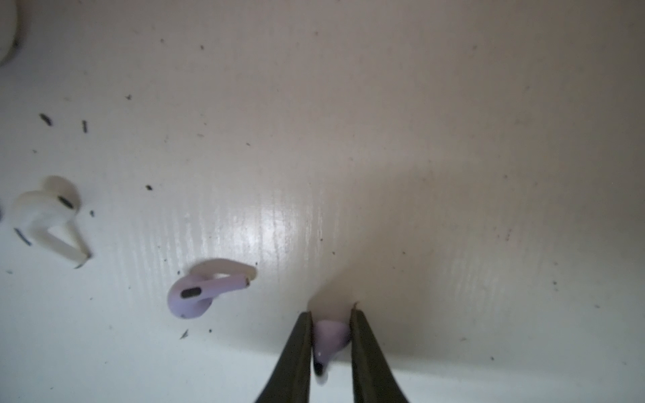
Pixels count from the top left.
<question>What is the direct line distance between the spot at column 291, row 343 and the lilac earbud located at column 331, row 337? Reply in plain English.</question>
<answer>Looks like 23 millimetres.</answer>
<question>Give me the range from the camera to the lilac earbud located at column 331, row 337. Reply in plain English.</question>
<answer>Approximately 91 millimetres.</answer>
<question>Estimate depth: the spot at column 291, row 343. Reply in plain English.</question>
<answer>I'd say 74 millimetres.</answer>
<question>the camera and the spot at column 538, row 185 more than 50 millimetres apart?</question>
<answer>yes</answer>
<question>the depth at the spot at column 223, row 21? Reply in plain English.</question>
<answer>The camera is 74 millimetres from the spot at column 223, row 21.</answer>
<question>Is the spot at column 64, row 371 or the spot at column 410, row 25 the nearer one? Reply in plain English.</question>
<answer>Going with the spot at column 410, row 25.</answer>
